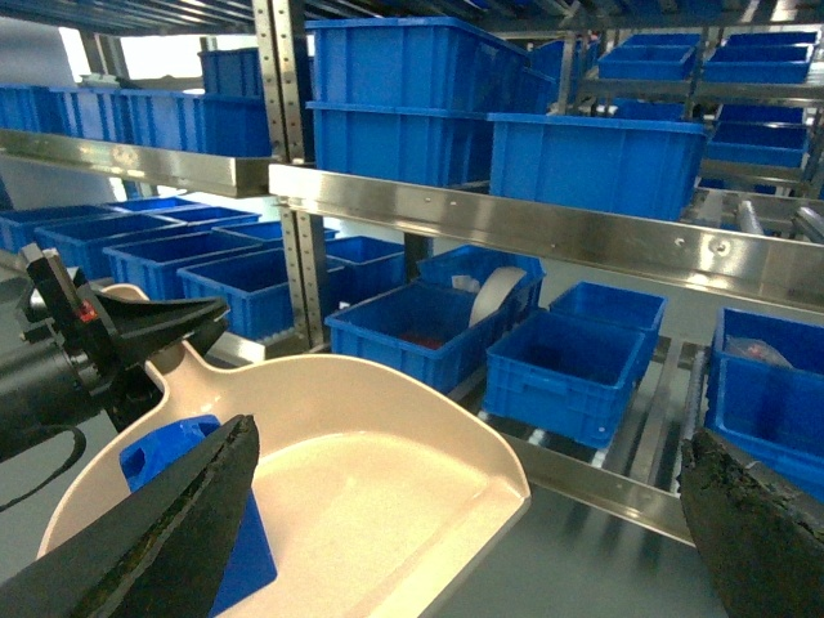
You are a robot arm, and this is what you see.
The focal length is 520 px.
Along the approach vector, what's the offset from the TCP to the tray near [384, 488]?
13.8 cm
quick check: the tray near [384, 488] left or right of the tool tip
Left
